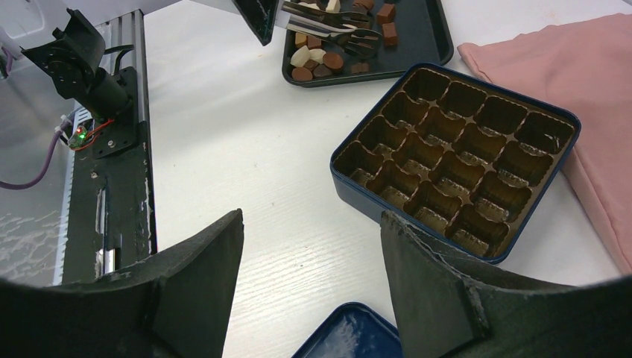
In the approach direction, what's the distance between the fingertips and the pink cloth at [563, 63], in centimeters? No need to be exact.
roughly 26 cm
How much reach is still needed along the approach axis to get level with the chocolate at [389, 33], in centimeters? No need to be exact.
roughly 39 cm
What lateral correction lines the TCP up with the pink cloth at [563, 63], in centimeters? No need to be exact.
right 29 cm
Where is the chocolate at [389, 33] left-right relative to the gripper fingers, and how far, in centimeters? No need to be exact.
right 11 cm
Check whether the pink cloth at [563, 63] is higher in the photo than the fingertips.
yes
